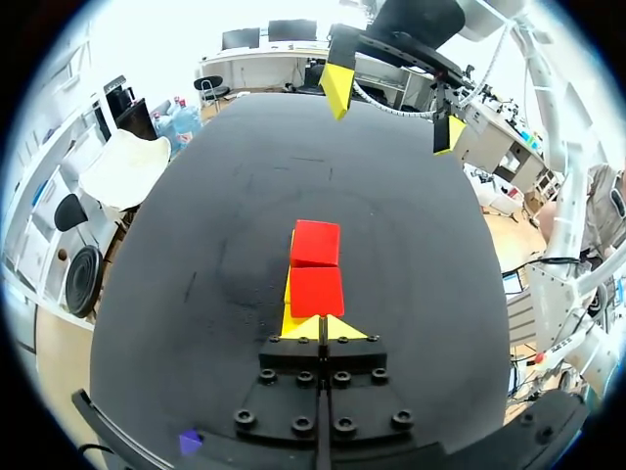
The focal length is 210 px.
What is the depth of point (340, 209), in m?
0.306
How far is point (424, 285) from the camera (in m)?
0.253
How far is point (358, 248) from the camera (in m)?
0.274
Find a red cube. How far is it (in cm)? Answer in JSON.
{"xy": [316, 286], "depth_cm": 12.1}
